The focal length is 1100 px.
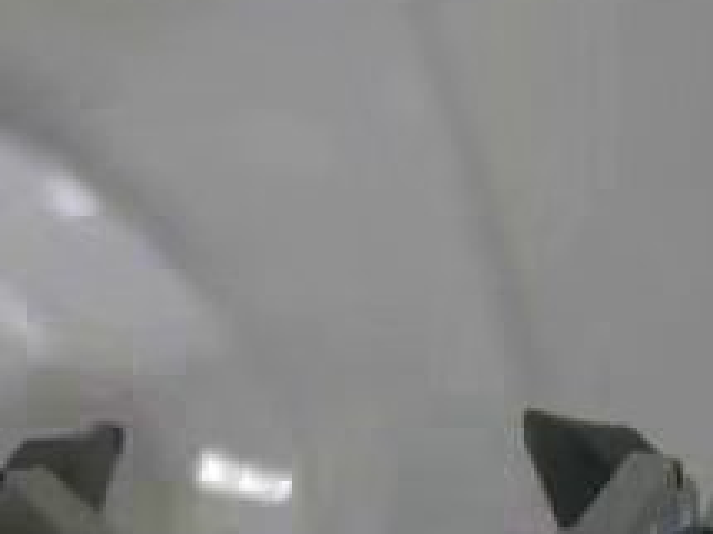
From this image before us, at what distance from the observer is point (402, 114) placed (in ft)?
1.728

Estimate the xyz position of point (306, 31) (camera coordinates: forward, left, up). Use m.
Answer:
(0.496, 0.023, 0.108)

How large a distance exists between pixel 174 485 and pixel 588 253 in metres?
0.237

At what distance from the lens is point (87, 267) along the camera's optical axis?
35.5cm

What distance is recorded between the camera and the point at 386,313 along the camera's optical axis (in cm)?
47.9

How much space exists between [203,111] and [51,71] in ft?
0.228

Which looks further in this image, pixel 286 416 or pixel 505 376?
pixel 505 376

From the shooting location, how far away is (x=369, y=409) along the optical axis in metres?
0.456

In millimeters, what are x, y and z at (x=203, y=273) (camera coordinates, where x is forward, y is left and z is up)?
(416, 59, -2)

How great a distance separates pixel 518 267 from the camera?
54.2cm

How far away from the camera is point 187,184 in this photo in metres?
0.423

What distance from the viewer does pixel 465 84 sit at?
0.554 m

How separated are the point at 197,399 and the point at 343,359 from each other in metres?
0.095

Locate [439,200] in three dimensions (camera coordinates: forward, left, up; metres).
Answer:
(0.528, -0.039, 0.032)

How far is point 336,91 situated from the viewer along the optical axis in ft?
1.638

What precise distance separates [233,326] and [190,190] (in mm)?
55

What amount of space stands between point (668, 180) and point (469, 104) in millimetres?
116

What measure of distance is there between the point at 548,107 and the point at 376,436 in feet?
0.592

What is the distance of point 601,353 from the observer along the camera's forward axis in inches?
20.22
